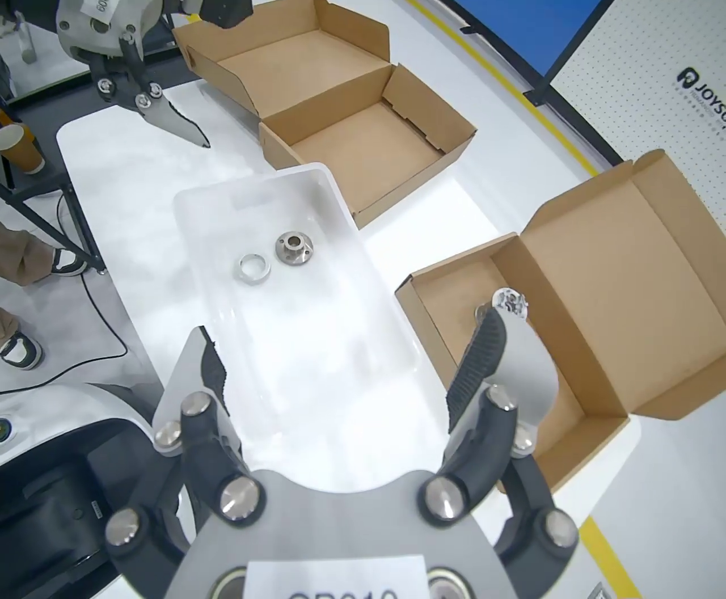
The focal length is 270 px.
In camera coordinates, the surface at <355, 447> has a depth of 35 centimeters.
In camera coordinates, the tray at <316, 169> has a depth of 36 centimeters.
In camera coordinates, the surface at <289, 459> has a depth of 33 centimeters.
